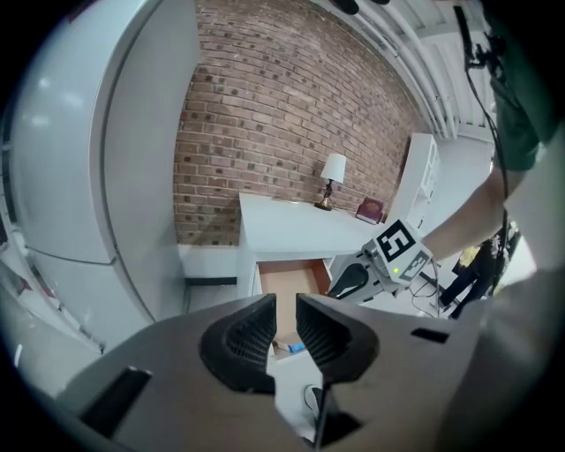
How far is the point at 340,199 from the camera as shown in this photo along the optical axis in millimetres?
1109

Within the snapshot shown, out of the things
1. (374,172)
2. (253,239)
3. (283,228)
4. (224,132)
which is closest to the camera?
(253,239)

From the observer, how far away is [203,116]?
20.64 inches

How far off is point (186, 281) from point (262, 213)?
858 mm

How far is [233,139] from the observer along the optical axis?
639 mm

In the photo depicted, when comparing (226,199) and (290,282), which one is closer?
(290,282)

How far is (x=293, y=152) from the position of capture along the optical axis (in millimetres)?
795

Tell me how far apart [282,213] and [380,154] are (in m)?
1.266

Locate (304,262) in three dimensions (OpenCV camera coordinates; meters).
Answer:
(0.083, 0.154, 0.543)

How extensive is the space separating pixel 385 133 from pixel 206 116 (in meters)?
1.539

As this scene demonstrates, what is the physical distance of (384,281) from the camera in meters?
0.171

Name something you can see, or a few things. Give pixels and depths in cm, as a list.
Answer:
- brick wall [265,132]: 68.5 cm
- lamp [333,168]: 78.9 cm
- red book [369,209]: 90.5 cm
- drawer [292,277]: 54.0 cm

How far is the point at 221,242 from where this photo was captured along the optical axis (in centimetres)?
88.0

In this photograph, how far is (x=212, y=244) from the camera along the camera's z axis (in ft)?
2.833

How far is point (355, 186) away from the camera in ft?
3.652

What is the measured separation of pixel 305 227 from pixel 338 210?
0.653 m

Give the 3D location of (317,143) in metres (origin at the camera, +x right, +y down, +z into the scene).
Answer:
(0.228, -0.577, 0.820)

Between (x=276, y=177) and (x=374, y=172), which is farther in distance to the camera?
(x=374, y=172)
